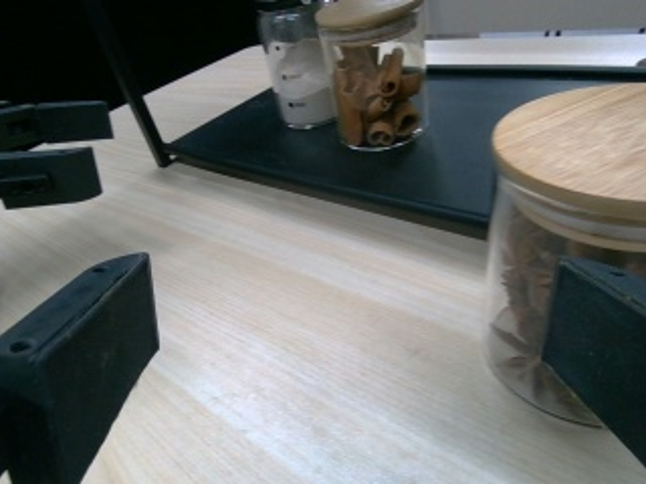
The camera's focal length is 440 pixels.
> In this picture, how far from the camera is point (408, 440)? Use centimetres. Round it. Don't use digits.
Sixteen centimetres
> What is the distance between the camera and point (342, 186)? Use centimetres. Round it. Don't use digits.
Twenty-nine centimetres
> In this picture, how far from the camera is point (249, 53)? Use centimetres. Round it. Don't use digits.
Sixty-nine centimetres
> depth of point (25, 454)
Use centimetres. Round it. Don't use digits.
Six centimetres
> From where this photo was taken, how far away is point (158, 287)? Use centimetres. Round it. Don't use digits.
Twenty-four centimetres
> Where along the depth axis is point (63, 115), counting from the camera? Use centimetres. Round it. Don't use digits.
Twenty-seven centimetres
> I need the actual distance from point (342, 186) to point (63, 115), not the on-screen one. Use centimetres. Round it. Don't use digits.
Eighteen centimetres
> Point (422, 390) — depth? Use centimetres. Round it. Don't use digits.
Seventeen centimetres
